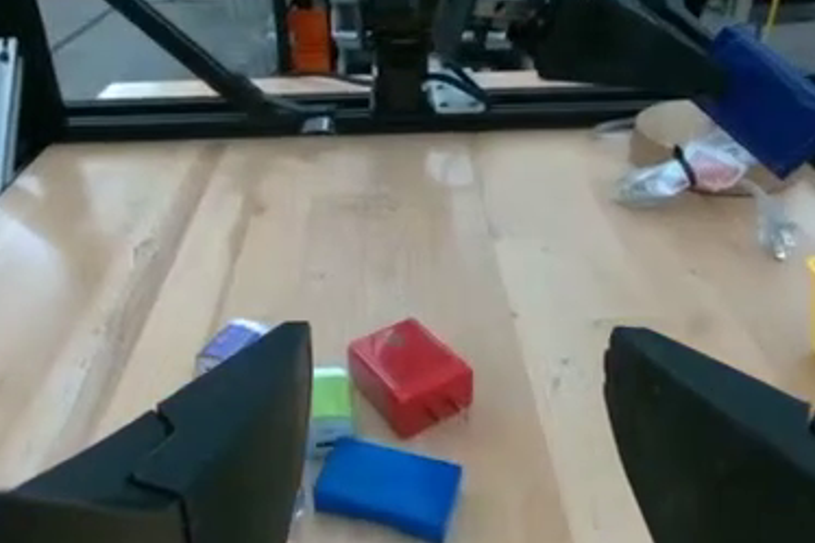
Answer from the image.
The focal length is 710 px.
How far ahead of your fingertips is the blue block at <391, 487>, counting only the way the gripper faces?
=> 16.2 cm.
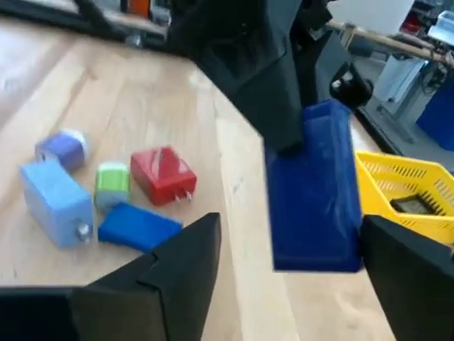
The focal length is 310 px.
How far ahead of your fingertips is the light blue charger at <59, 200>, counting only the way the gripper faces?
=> 10.6 cm.
